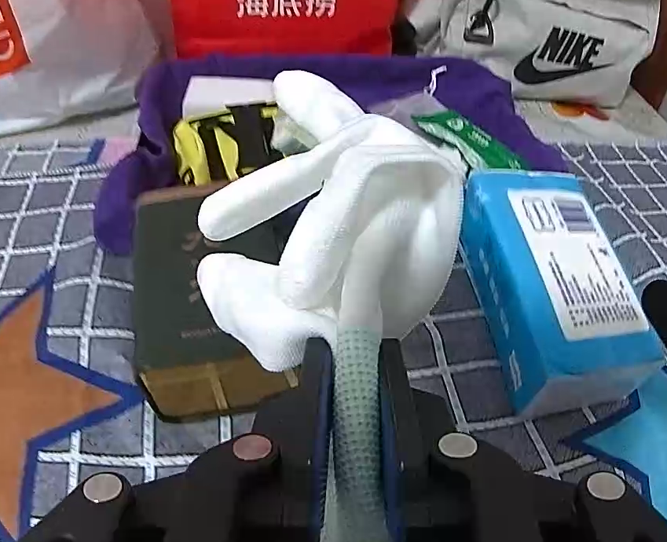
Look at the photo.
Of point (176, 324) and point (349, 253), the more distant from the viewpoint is point (176, 324).
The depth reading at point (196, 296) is 225 millimeters.
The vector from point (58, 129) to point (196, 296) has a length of 302 millimeters.
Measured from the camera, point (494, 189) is 301 millimeters away.
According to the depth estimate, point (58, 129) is 398 millimeters from the camera.
